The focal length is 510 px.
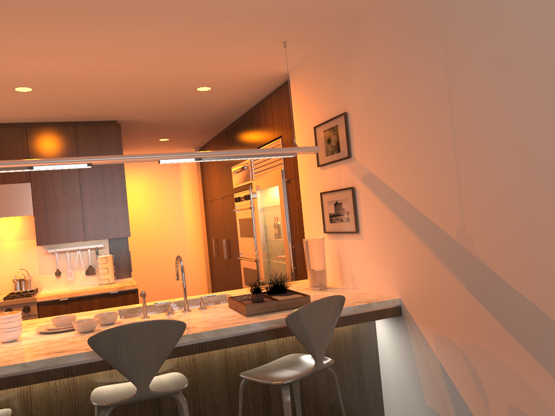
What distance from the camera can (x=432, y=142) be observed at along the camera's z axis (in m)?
2.51

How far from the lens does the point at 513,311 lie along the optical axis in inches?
83.1

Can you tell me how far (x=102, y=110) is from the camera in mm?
4818

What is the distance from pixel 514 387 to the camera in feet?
7.04

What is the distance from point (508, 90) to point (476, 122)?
0.22 m

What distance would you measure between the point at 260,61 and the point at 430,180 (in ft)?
5.84

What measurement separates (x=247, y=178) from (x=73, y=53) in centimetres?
257

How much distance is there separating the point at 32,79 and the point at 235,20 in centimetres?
170

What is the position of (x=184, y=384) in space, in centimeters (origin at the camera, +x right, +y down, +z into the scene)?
(-45, 85, 247)

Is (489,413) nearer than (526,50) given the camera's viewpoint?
No

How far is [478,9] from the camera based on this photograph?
2.15 metres

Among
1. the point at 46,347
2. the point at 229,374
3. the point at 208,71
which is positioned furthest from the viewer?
the point at 208,71

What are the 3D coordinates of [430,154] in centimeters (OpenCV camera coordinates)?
(76, -27, 253)

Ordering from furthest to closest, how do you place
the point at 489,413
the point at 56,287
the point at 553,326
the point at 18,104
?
1. the point at 56,287
2. the point at 18,104
3. the point at 489,413
4. the point at 553,326

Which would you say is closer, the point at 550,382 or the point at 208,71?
the point at 550,382

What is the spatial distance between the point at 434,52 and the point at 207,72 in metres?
1.98

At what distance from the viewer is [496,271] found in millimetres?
2184

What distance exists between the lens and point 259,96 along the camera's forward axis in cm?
486

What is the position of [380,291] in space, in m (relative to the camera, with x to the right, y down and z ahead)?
(0.62, 0.50, 3.09)

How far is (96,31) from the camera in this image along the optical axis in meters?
2.91

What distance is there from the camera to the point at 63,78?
3718 mm

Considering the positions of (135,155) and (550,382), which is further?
(135,155)

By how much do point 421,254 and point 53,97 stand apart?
10.6 feet
